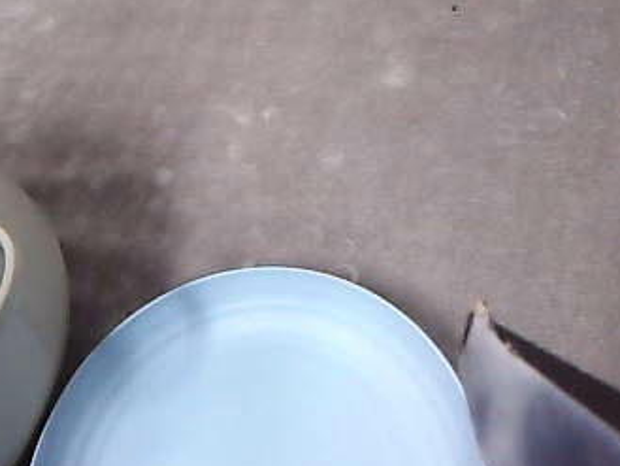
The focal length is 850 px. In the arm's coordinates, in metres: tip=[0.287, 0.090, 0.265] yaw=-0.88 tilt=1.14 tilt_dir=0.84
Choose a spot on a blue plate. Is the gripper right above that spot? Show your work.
Blue plate: at (255, 448)
Going straight down, the gripper lands: below the picture
Offset right in the picture ≈ -0.049 m
Offset up in the picture ≈ 0.096 m
Picture right, in the arm's axes = (cos(yaw), sin(yaw)) = (cos(-0.88), sin(-0.88)) = (0.637, -0.771)
Picture up, in the arm's axes = (-sin(yaw), cos(yaw)) = (0.771, 0.637)
Move = offset right · picture right + offset up · picture up = -0.049 · (0.637, -0.771) + 0.096 · (0.771, 0.637) = (0.043, 0.099) m
Target = tip + move = (0.287, 0.090) + (0.043, 0.099) = (0.330, 0.189) m
Length of the move = √(0.043² + 0.099²) = 0.108 m
Lined up (within 0.02 m)? 0.108 ≥ 0.02, so no
